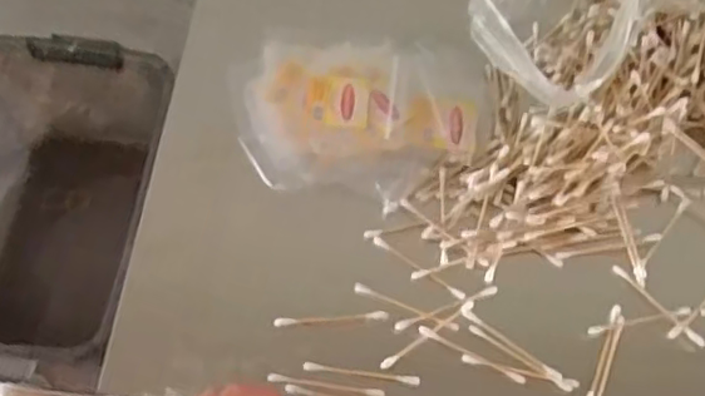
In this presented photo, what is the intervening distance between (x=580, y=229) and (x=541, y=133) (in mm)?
70

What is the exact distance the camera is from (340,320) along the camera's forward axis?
476mm

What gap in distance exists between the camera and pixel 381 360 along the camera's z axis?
464 mm

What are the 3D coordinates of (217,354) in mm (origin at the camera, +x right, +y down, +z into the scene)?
(-84, 97, 462)

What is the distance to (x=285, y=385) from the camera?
0.456 metres

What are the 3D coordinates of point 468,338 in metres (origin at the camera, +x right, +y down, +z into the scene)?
(0.074, 0.089, 0.470)

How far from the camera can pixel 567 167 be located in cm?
50.3

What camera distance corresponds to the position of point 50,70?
3.188 feet

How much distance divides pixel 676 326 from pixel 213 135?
331 millimetres

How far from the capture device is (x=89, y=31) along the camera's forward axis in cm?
110.9

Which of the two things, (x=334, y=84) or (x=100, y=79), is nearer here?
(x=334, y=84)

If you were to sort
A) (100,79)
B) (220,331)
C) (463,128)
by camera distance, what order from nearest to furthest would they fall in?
(220,331)
(463,128)
(100,79)

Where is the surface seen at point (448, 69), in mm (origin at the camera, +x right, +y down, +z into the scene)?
(68, -92, 528)

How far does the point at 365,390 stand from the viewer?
458 millimetres

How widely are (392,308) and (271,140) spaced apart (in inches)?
5.48

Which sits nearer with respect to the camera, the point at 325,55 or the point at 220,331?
the point at 220,331

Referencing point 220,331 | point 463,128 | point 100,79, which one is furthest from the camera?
point 100,79

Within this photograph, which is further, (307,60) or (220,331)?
(307,60)

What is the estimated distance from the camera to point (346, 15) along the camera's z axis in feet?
1.892

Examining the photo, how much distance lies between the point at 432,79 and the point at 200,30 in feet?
0.583

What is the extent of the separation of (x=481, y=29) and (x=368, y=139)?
10.8cm

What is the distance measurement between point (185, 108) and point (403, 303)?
205 millimetres

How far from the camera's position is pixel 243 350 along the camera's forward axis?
1.526 feet
